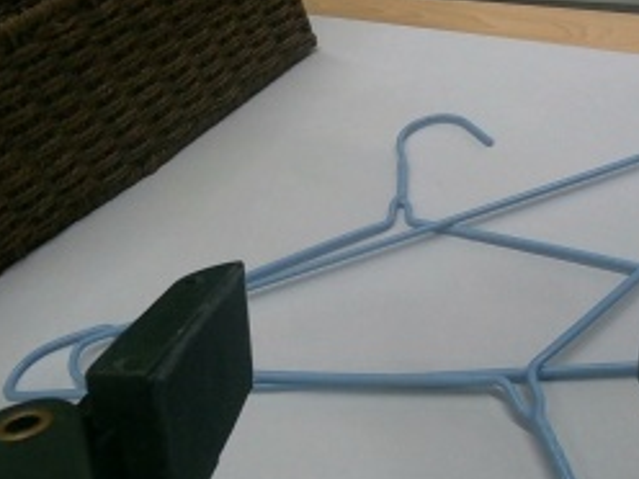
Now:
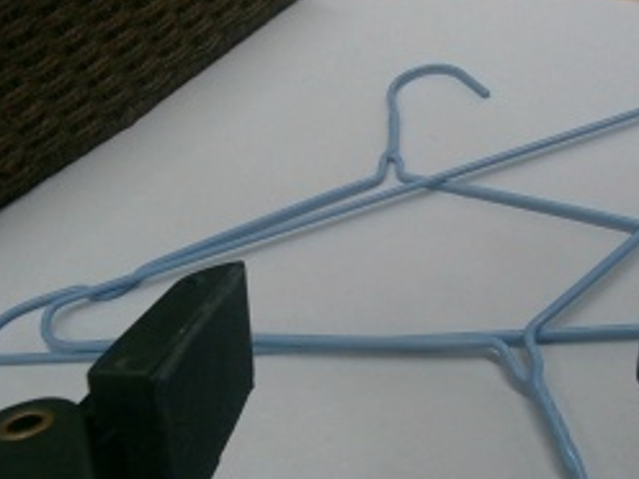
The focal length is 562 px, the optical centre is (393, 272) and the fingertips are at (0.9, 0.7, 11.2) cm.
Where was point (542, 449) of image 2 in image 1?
out of view
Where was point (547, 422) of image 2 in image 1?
[549, 456]
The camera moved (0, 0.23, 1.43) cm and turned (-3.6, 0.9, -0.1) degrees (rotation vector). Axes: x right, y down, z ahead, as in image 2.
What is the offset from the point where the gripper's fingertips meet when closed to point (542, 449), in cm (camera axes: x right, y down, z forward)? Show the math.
Match in image 1: out of view, so can't triangulate
Depth ≈ 18.9 cm
Right of the camera = (x - centre x) × depth / focal length = (542 - 393) × 18.9 / 562 = 5.0 cm
Down from the camera = (y - centre y) × depth / focal length = (449 - 272) × 18.9 / 562 = 6.0 cm
Offset = (right, down, depth) - fingertips = (5.0, 6.0, 18.9) - (0.9, 0.7, 11.2) = (4.1, 5.3, 7.7) cm
Between the fingers? no
